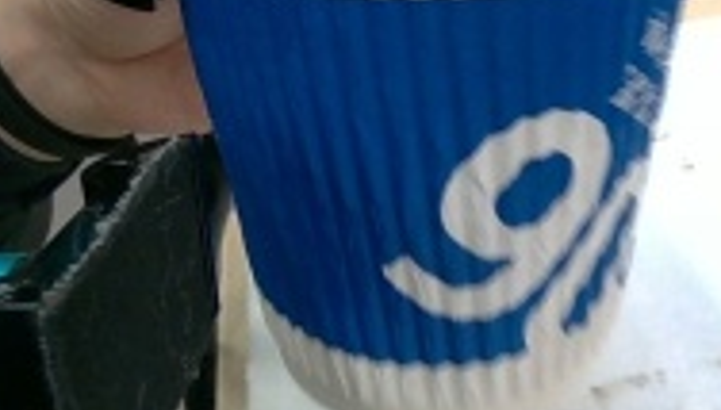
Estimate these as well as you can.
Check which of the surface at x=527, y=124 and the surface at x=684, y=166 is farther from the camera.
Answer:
surface at x=684, y=166
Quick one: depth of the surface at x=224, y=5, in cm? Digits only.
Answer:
9.3
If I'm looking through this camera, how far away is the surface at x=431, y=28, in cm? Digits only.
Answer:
8.2
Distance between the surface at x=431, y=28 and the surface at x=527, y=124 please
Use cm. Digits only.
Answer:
1.5
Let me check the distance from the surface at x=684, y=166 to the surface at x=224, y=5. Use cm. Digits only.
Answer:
39.8
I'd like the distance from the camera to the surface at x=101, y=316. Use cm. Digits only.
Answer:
8.2
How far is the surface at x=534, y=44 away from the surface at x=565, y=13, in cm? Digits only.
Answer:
0.4
